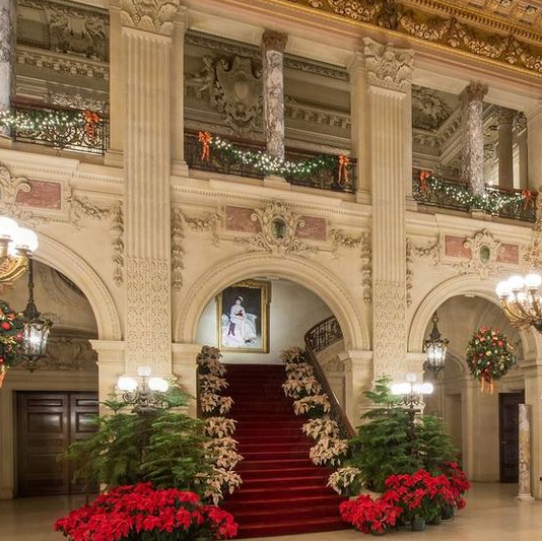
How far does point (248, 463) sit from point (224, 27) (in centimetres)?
671

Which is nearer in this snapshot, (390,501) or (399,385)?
(390,501)

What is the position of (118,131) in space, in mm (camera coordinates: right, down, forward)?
(-2126, -1931, 8294)

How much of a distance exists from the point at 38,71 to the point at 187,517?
9.60 meters

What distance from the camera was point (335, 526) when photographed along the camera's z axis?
7660 millimetres

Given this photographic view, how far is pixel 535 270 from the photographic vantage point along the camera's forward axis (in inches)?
279

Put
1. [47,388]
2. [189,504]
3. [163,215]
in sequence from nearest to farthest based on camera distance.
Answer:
1. [189,504]
2. [163,215]
3. [47,388]

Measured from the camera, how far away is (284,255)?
8.91 metres

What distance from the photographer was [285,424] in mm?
10122

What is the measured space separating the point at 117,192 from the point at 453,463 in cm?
600

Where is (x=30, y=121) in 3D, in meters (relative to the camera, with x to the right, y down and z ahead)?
(-3.17, -1.97, 7.87)

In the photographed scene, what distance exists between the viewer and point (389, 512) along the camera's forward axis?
7293 mm

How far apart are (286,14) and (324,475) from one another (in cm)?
711

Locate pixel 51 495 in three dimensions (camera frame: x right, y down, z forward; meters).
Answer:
(-4.36, 4.47, 11.61)

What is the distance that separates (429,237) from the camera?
993cm

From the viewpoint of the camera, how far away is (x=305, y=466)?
352 inches

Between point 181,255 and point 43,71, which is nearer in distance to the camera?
point 181,255

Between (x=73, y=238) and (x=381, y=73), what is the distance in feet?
18.3

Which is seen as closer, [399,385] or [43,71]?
[399,385]

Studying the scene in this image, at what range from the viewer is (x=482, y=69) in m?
10.7

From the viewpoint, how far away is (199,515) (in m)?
6.52

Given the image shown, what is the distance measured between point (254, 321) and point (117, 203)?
6.45m

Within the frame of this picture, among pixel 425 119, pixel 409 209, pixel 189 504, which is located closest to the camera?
pixel 189 504
